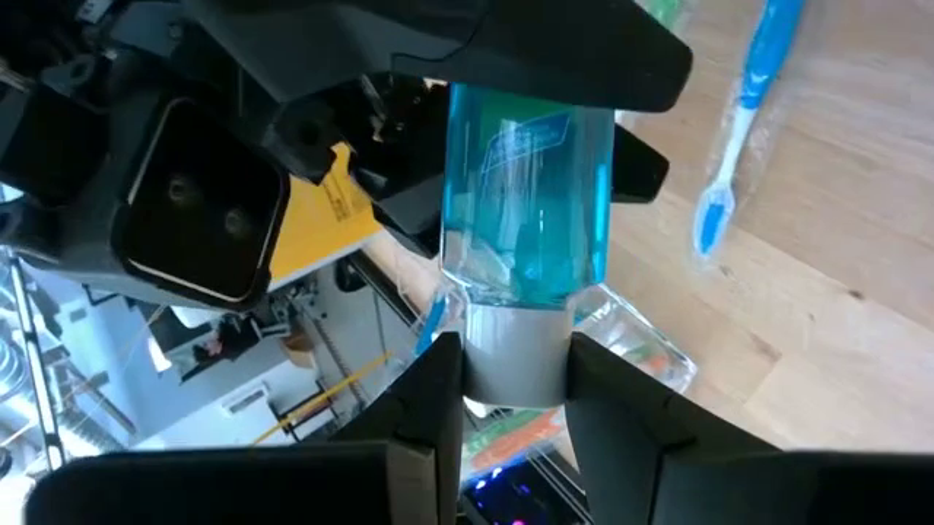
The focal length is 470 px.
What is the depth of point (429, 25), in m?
0.077
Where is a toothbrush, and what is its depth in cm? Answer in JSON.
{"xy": [774, 37], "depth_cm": 15.4}
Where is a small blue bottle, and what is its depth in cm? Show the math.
Position in the image: (530, 145)
Edge pixels: (442, 243), (605, 252)
Apparent span = sqrt((605 - 442)**2 + (252 - 243)**2) = 163 px
Actual span ~ 3.2 cm
Distance from the camera = focal length * actual span / apparent span = 470 * 3.2 / 163 = 9.2 cm
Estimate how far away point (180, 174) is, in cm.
11.5
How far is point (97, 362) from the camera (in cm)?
373.2
